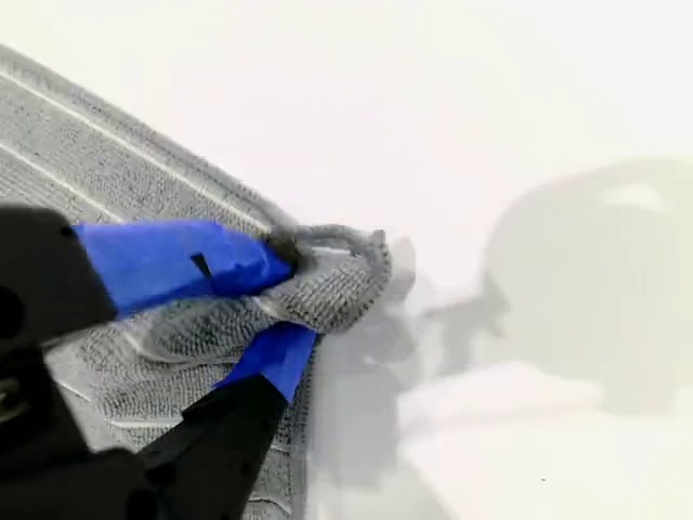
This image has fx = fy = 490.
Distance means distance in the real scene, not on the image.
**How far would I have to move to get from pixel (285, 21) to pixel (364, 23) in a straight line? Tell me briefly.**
About 21 mm, straight-line.

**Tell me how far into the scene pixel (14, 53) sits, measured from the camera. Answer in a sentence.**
That's 157 mm.

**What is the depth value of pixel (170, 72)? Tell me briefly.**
140 mm, roughly.

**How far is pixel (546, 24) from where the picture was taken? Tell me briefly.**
Close to 102 mm.

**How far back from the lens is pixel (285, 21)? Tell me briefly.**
124 mm or so.

